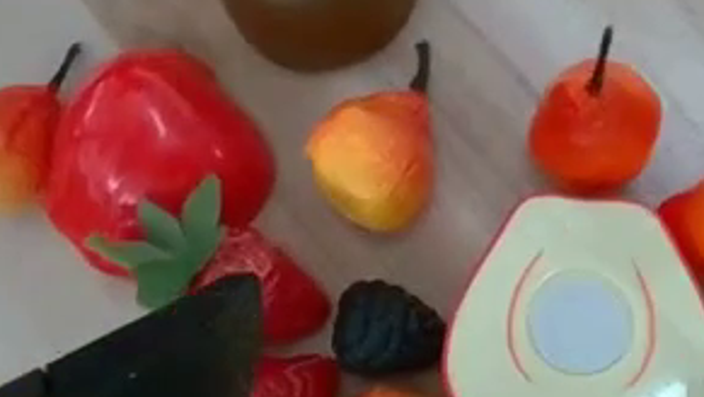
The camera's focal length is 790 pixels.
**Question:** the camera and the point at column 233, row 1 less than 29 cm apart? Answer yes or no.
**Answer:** Yes.

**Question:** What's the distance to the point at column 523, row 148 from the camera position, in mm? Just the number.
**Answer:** 194

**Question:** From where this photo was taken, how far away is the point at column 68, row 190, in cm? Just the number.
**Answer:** 20.3

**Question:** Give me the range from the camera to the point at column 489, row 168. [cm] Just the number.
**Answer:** 19.6

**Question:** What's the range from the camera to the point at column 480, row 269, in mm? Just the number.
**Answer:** 170

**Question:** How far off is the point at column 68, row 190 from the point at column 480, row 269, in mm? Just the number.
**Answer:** 104

